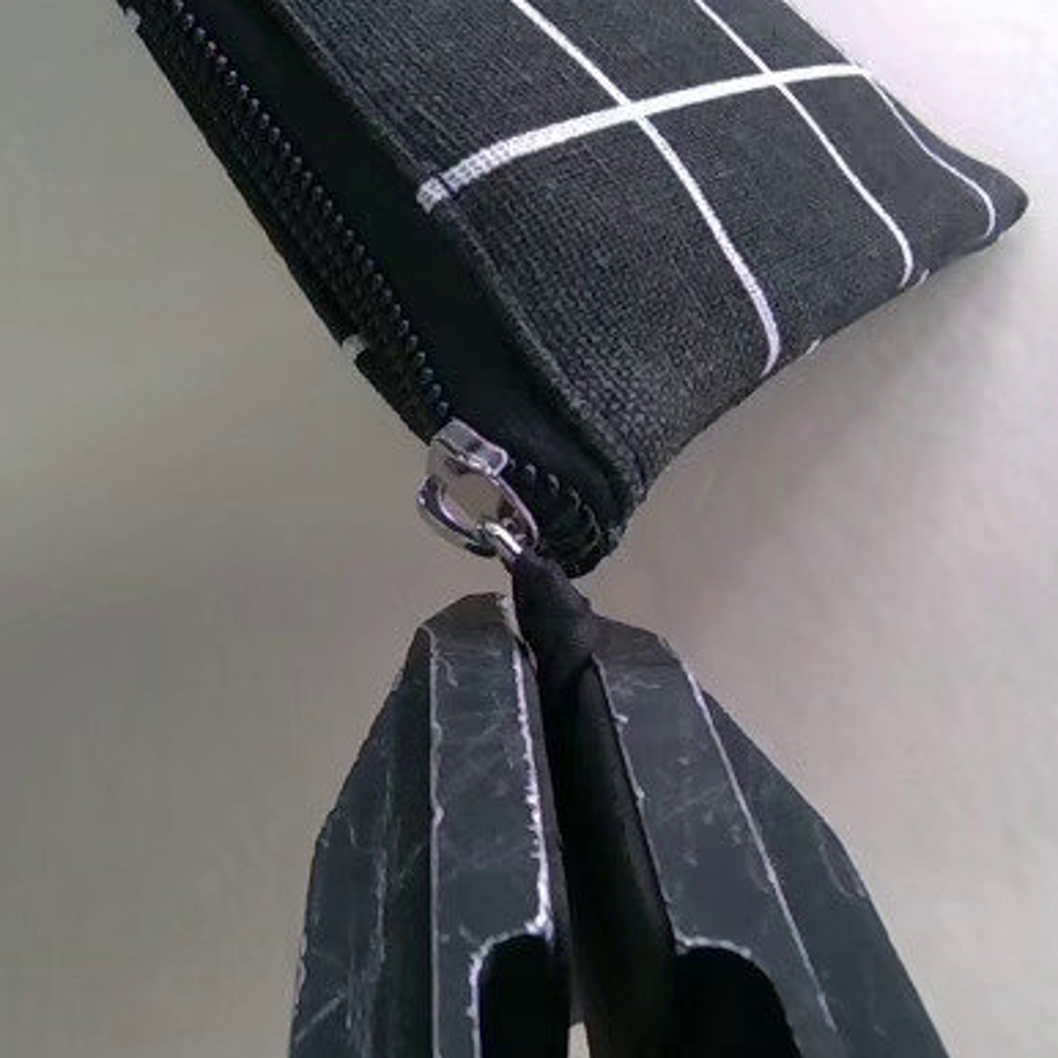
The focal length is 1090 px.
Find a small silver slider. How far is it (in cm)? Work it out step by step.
Location: (472, 500)
Edge pixels: (429, 454), (536, 548)
Apparent size = sqrt((536 - 429)**2 + (548 - 454)**2) = 142 px
Actual size ~ 1.2 cm
Distance = focal length * actual size / apparent size = 1090 * 1.2 / 142 = 9.2 cm
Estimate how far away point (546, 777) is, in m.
0.068
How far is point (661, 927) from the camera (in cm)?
6.0
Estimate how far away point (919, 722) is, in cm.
14.7
